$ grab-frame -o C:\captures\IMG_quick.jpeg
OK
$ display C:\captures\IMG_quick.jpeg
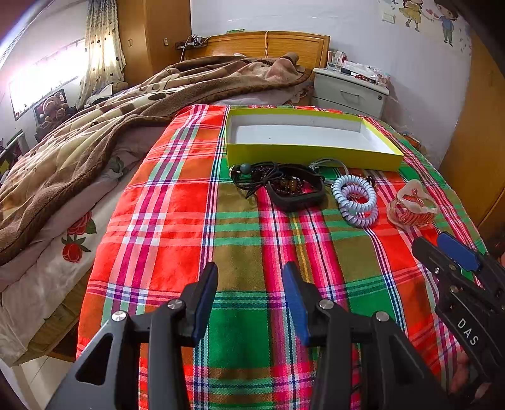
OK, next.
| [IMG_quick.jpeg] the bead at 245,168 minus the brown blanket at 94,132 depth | -0.256 metres |
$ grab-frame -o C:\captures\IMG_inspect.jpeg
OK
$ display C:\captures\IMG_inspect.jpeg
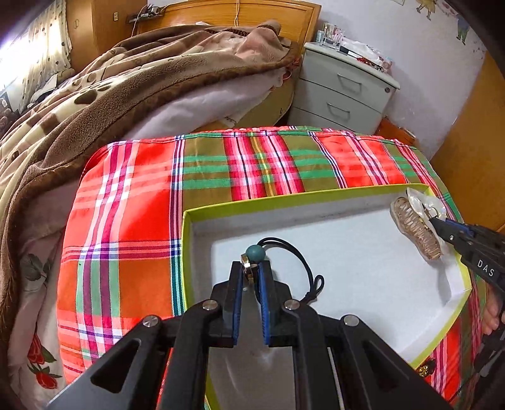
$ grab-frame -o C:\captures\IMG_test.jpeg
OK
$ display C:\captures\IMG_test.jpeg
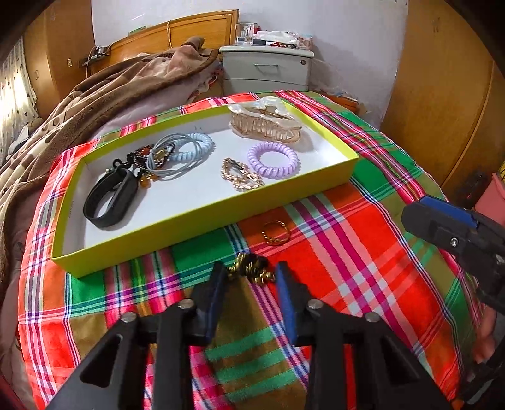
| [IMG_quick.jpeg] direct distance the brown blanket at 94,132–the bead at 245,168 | 0.648 metres |
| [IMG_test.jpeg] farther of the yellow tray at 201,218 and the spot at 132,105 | the spot at 132,105 |
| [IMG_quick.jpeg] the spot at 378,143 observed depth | 0.288 metres |
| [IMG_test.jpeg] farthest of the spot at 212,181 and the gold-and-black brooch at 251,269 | the spot at 212,181 |
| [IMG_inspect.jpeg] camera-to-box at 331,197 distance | 0.141 metres |
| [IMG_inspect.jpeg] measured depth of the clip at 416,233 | 0.150 metres |
